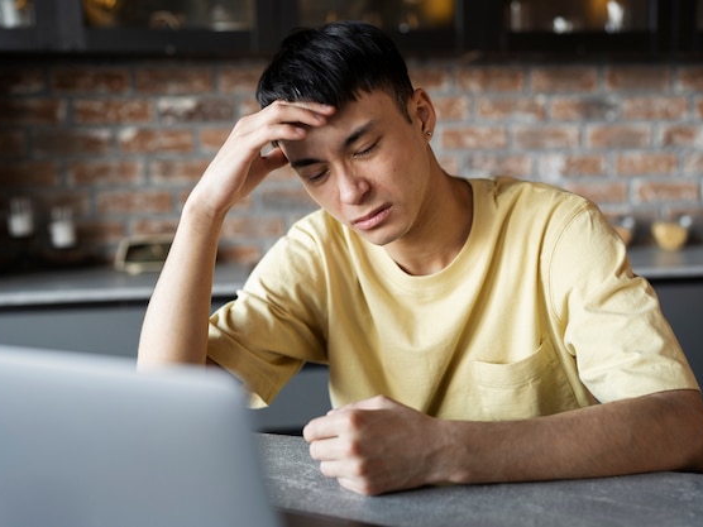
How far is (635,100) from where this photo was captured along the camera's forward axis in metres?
2.79

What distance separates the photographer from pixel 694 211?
2850 mm

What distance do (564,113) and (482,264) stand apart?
5.42ft

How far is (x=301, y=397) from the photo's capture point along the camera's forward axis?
225 cm

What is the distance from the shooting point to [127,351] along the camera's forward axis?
2208 mm

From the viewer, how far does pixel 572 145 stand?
279 centimetres

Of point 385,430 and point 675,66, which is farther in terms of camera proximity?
point 675,66

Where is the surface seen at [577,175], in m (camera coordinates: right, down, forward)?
(0.73, -0.29, 2.79)

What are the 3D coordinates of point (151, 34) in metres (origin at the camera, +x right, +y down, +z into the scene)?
(-0.55, -0.63, 2.40)

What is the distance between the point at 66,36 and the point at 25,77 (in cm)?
34

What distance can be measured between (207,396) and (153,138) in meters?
2.33

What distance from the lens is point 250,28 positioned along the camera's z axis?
2.42 meters

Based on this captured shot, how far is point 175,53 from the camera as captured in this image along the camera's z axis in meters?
2.43

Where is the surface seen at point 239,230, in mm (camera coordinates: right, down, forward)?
(-353, -104, 2743)

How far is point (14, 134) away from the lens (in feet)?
8.69

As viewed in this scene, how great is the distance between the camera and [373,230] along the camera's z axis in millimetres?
1209

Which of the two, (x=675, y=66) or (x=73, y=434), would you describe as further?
(x=675, y=66)

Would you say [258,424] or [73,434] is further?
[258,424]

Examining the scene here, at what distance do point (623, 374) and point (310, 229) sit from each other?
547 millimetres

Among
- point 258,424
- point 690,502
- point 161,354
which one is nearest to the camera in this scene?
point 690,502

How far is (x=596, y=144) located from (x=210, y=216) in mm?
1835

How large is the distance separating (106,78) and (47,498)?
2.31 m

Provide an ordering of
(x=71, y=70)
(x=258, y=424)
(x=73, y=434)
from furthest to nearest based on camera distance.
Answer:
(x=71, y=70), (x=258, y=424), (x=73, y=434)
